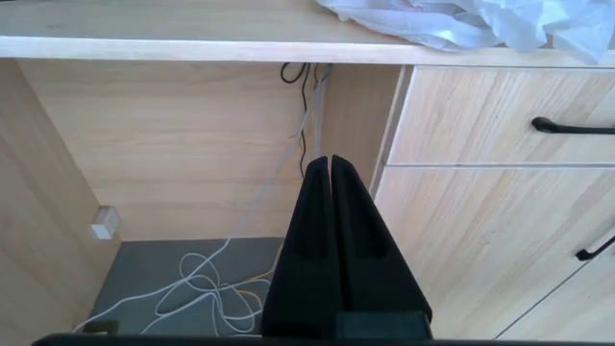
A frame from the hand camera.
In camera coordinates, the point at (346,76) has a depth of 581 millimetres.
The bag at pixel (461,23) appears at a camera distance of 264 millimetres.
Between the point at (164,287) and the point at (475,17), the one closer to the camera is the point at (475,17).
